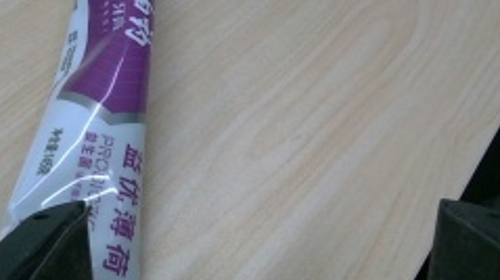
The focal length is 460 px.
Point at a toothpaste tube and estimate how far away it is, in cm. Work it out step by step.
Location: (82, 166)
Edges: (31, 147), (142, 152)
Apparent size = √((142 - 31)² + (152 - 147)²) = 111 px
Actual size ≈ 3.1 cm
Depth = focal length · actual size / apparent size = 460 · 3.1 / 111 = 12.8 cm
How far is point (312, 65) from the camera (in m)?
0.187
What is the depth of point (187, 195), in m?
0.151
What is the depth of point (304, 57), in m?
0.189
